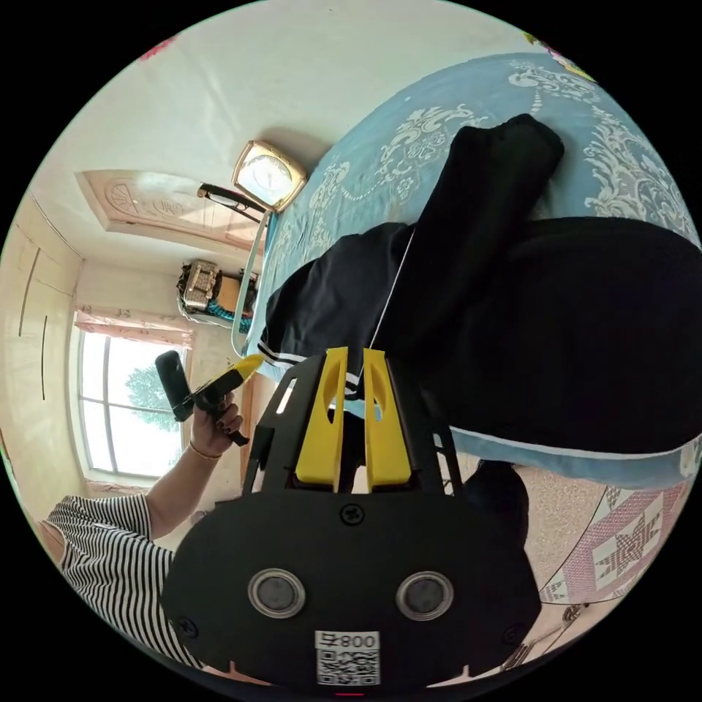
the spot at 219,491 further than 1 m from cam
Format: JSON
Answer: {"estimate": true}
I need to know if the spot at 365,249 is closer than 0.2 m to the camera. Format: JSON
Answer: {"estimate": false}
How far off is the spot at 535,376 from whoever took this picture? (in metres) Format: JSON
Answer: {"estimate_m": 0.15}
